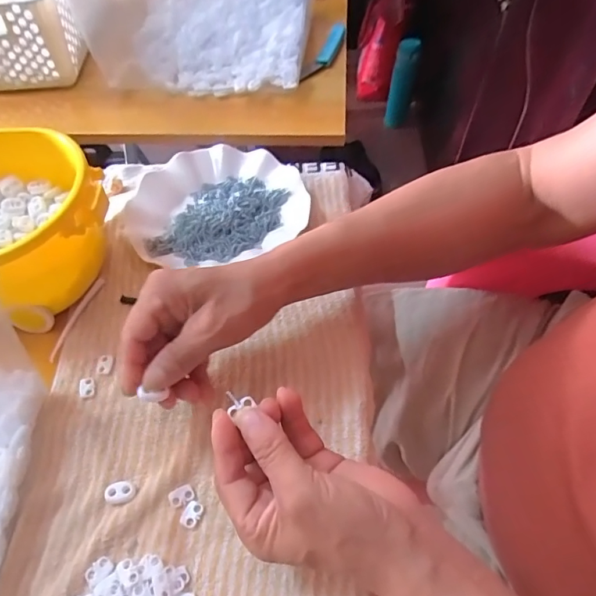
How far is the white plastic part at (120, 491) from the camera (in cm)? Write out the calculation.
Opposite edges: (103, 492), (136, 492)
Actual size ≈ 2.4 cm
Apparent size = 136 - 103 = 33 px
Focal length ≈ 460 px
Distance from the camera = focal length × actual size / apparent size = 460 × 2.4 / 33 = 33.5 cm
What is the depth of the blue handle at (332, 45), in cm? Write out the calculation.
Opposite edges: (343, 23), (321, 66)
Actual size ≈ 7.0 cm
Apparent size = √((343 - 321)² + (66 - 23)²) = 48 px
Distance from the camera = focal length × actual size / apparent size = 460 × 7.0 / 48 = 67.1 cm
